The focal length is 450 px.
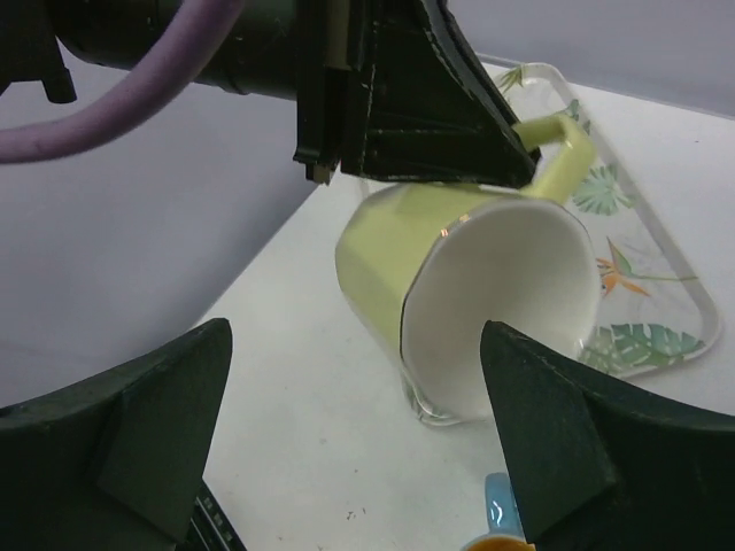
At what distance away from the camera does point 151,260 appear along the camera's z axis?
0.633m

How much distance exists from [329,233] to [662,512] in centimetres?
60.4

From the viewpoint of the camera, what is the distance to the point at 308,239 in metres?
0.665

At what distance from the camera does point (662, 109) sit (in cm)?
52.9

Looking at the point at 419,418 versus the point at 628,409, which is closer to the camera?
the point at 628,409

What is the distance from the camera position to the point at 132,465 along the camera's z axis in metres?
0.086

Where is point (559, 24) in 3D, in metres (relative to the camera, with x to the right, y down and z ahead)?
(0.253, -0.324, 0.581)

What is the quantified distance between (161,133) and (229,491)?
1.457 feet

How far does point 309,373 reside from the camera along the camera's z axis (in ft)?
1.828

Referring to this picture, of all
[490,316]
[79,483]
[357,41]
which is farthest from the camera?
[490,316]

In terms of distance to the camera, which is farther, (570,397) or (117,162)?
(117,162)

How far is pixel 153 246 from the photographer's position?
24.66 inches

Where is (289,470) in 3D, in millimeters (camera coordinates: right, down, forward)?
(-85, 222, 508)

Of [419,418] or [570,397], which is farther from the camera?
[419,418]

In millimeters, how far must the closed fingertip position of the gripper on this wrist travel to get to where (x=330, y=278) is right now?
467

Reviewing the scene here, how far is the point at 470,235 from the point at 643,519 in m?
0.102

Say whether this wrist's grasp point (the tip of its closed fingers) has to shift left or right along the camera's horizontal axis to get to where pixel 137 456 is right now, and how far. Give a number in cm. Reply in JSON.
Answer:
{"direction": "left", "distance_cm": 4.2}

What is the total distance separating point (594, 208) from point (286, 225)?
0.425 m

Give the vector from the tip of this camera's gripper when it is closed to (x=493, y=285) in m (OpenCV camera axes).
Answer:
(0.052, -0.014, 0.025)

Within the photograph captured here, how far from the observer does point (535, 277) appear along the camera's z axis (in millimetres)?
176

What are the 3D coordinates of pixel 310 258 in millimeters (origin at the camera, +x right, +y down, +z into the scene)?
(-77, -21, 645)

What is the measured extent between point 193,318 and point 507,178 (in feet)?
2.100

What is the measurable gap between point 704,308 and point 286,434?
1.480ft

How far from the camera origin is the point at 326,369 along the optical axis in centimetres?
55.0

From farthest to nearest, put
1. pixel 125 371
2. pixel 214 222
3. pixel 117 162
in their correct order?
1. pixel 214 222
2. pixel 117 162
3. pixel 125 371

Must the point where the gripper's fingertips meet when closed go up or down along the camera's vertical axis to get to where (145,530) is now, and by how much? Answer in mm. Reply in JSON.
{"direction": "down", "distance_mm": 34}

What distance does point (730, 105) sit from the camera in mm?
498
